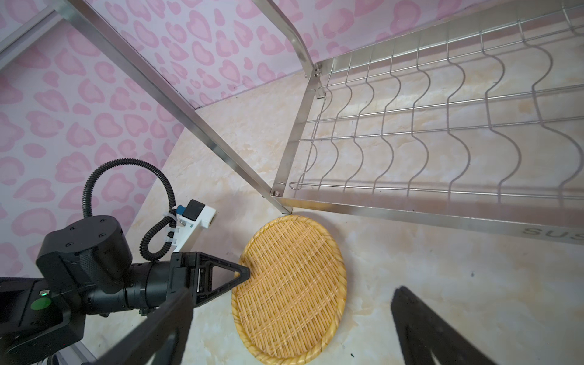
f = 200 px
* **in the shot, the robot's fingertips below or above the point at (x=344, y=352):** Above
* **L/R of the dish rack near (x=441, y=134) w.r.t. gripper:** Right
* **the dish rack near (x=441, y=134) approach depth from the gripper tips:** 0.23 meters
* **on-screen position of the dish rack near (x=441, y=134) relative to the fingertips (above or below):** Above
